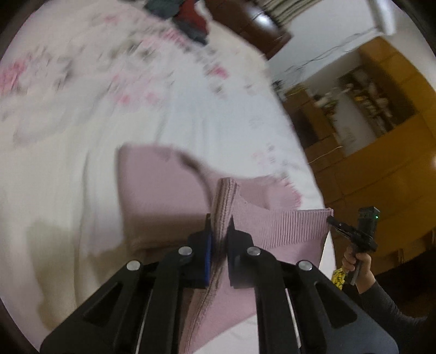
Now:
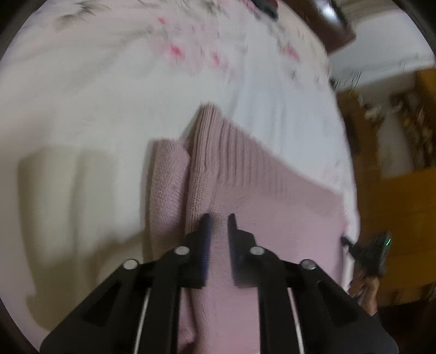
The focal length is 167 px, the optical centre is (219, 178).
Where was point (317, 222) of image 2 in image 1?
[248, 190]
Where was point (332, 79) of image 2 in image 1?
[276, 81]
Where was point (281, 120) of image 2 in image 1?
[201, 125]
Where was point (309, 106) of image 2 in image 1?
[234, 110]
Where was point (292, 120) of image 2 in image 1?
[213, 124]
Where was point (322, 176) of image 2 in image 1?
[251, 159]
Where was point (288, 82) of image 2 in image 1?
[211, 97]
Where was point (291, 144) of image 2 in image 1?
[212, 139]
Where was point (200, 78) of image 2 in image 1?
[139, 112]
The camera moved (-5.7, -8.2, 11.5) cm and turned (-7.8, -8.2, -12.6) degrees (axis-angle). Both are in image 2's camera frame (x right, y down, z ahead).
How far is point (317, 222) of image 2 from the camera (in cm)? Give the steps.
Same point in image 1: (248, 190)
Lens distortion: too large to triangulate
Depth ≈ 25.7 cm
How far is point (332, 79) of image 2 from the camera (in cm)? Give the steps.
Same point in image 1: (276, 81)
Lens distortion: too large to triangulate
Depth ≈ 129.7 cm
